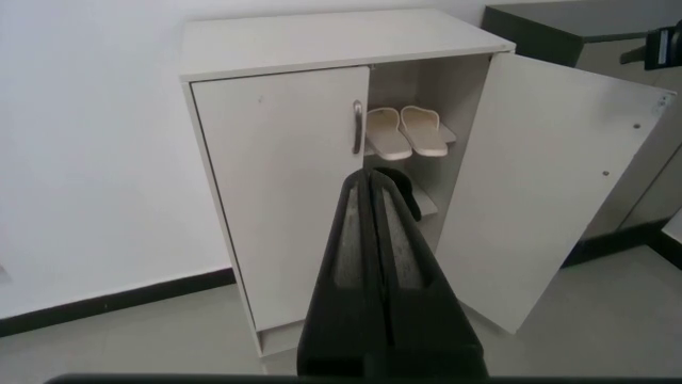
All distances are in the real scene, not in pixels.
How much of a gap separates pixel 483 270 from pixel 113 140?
2.829ft

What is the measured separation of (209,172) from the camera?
1.631 feet

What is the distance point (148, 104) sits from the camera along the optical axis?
2.282ft

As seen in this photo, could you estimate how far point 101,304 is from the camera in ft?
3.21

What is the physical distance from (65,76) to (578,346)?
142.3cm

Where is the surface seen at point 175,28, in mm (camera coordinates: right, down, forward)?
(-299, -309, 631)

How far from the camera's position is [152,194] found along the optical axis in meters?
0.82

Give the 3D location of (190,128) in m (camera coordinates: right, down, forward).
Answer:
(-0.321, -0.148, 0.748)

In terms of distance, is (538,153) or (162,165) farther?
(162,165)

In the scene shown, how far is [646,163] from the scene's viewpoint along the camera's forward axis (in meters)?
0.93

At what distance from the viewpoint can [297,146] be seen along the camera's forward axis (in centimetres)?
52.8

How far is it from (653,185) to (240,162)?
4.058 ft

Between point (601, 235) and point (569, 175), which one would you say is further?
point (601, 235)

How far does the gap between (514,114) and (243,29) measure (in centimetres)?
48.2

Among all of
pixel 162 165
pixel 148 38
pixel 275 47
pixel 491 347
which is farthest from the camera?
pixel 491 347

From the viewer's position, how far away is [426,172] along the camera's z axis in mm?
886

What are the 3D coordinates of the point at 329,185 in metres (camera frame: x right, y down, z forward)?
(-0.015, -0.020, 0.596)

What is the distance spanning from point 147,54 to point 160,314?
0.73 m

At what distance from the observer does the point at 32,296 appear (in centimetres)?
89.9

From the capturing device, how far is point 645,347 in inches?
40.12

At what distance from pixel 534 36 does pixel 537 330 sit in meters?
0.83

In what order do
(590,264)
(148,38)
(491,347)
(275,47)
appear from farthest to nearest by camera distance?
1. (590,264)
2. (491,347)
3. (148,38)
4. (275,47)

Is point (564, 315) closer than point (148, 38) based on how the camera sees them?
No
